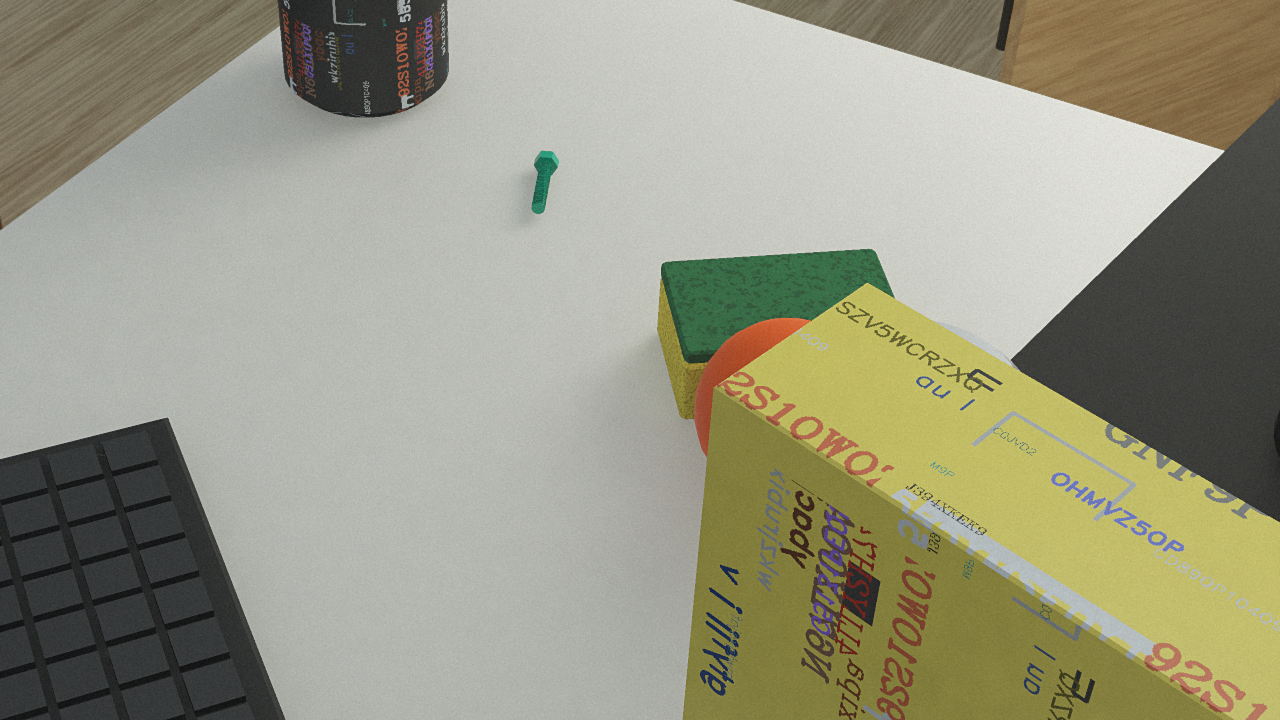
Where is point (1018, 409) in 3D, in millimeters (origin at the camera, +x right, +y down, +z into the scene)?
(84, 11, 421)

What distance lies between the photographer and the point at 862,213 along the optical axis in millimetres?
826

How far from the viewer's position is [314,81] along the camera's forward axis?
0.852 meters

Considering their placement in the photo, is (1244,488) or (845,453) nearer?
(845,453)

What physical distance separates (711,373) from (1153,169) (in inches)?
11.88

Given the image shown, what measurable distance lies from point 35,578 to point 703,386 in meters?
0.234

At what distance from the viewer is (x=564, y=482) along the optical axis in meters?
0.692

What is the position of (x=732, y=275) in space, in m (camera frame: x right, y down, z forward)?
(0.036, -0.033, 0.732)

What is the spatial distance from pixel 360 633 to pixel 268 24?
6.768 ft

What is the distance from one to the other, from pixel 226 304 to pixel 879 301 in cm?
38.4

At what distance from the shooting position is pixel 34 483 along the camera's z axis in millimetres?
656

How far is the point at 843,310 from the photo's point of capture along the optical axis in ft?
1.457

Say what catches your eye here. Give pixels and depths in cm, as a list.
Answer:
- bolt (545, 172): 82.6 cm

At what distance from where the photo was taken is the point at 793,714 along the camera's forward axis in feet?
1.510

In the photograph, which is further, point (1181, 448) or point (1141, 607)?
point (1181, 448)

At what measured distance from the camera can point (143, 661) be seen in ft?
1.963

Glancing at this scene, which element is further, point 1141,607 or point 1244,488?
point 1244,488

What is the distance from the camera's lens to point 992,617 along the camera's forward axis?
39.1cm
